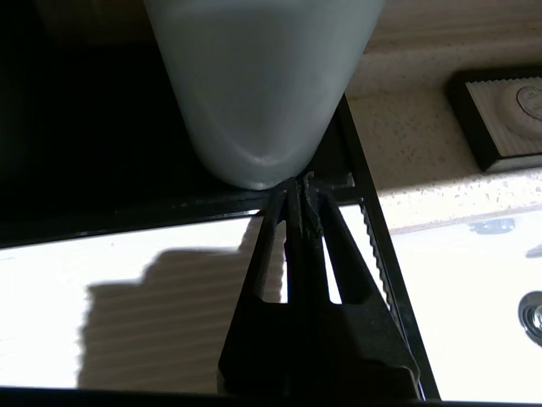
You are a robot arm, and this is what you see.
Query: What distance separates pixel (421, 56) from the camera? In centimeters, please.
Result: about 27.3 cm
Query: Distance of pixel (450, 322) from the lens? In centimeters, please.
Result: about 35.1 cm
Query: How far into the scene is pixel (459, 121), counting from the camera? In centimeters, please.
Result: about 28.8 cm
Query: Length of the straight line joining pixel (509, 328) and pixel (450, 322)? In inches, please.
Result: about 2.4 in
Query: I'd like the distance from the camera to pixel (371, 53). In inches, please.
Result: about 10.3 in
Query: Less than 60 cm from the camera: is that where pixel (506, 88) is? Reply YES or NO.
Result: YES
